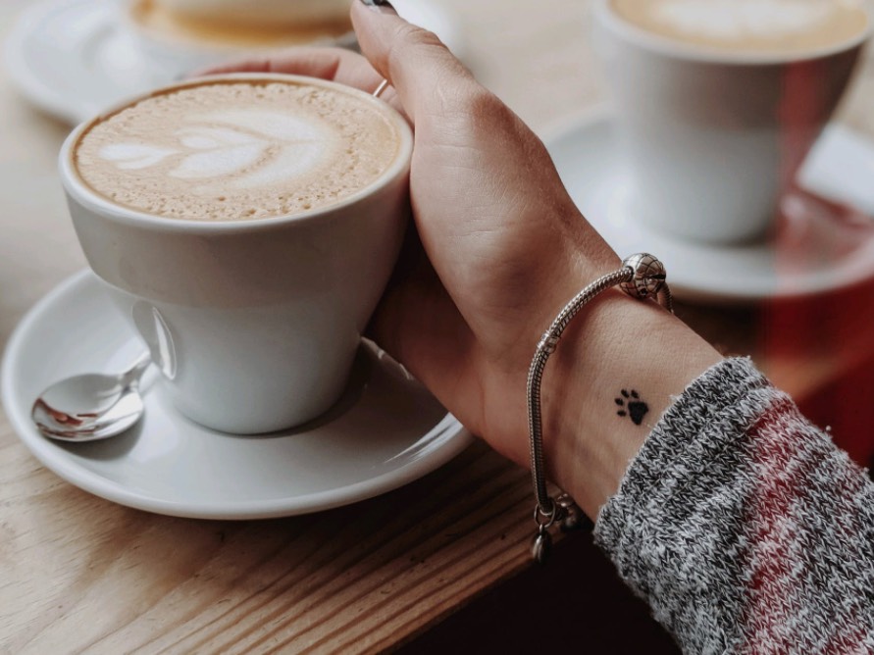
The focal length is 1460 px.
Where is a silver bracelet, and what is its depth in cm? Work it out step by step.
Pixel: (631, 282)
Endpoints: (531, 550), (631, 256)
Size in pixels = sqrt((631 - 531)^2 + (550 - 256)^2) = 311 px
Real size: about 8.5 cm
Depth = focal length * real size / size in pixels = 1460 * 8.5 / 311 = 39.9 cm
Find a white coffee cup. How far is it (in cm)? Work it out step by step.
Pixel: (248, 288)
Endpoints: (110, 294), (386, 279)
Size in pixels = sqrt((386 - 110)^2 + (294 - 279)^2) = 276 px
Real size: about 7.4 cm
Depth = focal length * real size / size in pixels = 1460 * 7.4 / 276 = 39.1 cm
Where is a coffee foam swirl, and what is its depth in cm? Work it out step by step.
Pixel: (237, 151)
Endpoints: (78, 160), (396, 139)
Size in pixels = sqrt((396 - 78)^2 + (160 - 139)^2) = 319 px
Real size: about 9.0 cm
Depth = focal length * real size / size in pixels = 1460 * 9.0 / 319 = 41.2 cm
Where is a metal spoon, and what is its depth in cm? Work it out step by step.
Pixel: (91, 405)
Endpoints: (33, 422), (138, 389)
Size in pixels = sqrt((138 - 33)^2 + (422 - 389)^2) = 110 px
Real size: about 3.1 cm
Depth = focal length * real size / size in pixels = 1460 * 3.1 / 110 = 41.1 cm
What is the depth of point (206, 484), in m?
0.394
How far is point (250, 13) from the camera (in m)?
0.576
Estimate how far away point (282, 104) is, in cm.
43.8
